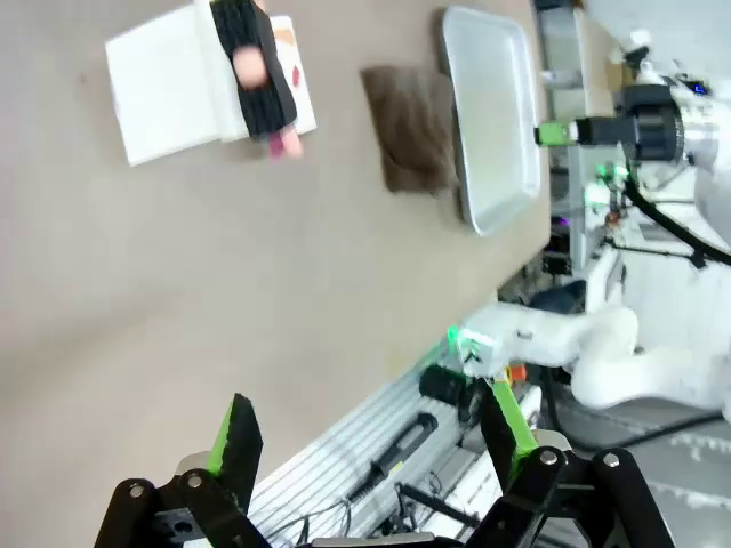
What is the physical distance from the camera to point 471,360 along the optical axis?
955 millimetres

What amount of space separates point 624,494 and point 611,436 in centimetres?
372.9

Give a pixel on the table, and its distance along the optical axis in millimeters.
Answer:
(173, 287), 312 millimeters

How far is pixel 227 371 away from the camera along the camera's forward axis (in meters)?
0.36

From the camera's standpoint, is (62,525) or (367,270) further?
(367,270)

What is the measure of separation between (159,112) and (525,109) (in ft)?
2.31

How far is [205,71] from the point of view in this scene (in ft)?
0.74

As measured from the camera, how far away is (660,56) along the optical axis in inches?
89.58

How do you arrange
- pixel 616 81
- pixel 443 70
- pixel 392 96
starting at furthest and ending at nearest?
pixel 616 81 → pixel 443 70 → pixel 392 96

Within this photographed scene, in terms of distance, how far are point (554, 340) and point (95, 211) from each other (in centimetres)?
86.4

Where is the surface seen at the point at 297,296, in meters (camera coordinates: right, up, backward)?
(-0.077, -0.001, -0.413)

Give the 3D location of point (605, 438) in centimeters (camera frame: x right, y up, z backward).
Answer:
(199.7, -123.3, -301.1)

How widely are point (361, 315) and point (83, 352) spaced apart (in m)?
0.31

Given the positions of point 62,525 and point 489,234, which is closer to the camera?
point 62,525

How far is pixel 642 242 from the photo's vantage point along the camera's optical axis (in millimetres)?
2220

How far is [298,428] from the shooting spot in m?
0.45

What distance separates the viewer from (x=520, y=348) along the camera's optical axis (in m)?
0.89

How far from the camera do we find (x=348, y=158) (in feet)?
1.41
